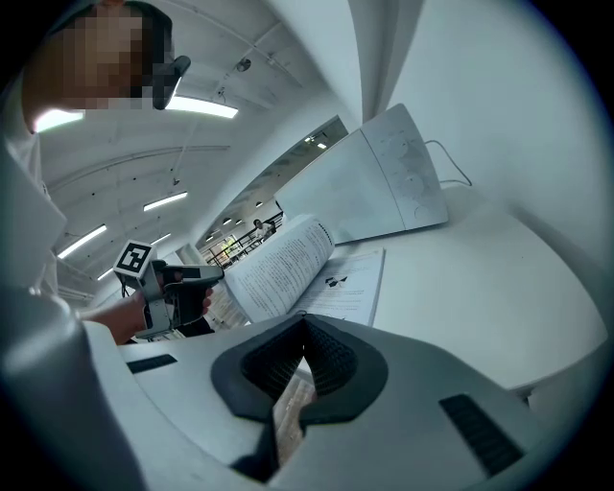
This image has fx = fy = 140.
[request] Kindly provide the distance between pixel (258, 166) and pixel (222, 147). I need it in metres.
[reply] 1.17 meters
[request] Kindly provide the distance between pixel (300, 114) and pixel (318, 145). I need it in metres.
[reply] 2.65 meters
[request] Kindly provide the distance between pixel (282, 140) and pixel (407, 187). I need it in metres.
[reply] 3.39 meters
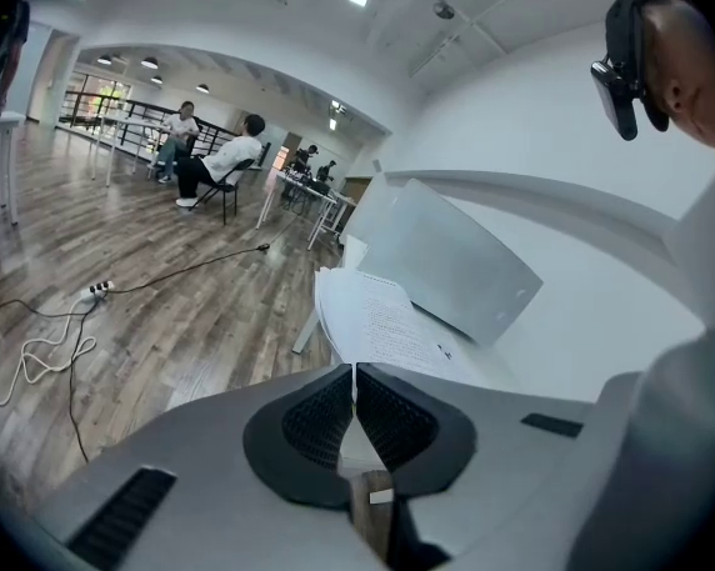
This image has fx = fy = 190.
[request] Kindly provide the distance between pixel (325, 154) and pixel (198, 346). I need it in metres.
[reply] 5.00 meters
[request] Kindly provide the distance between pixel (481, 238) and pixel (218, 183). I need it in metres.
[reply] 2.26 meters
[request] Kindly provide the distance between pixel (206, 273) and pixel (200, 209). I need it in metres.
[reply] 1.22 meters
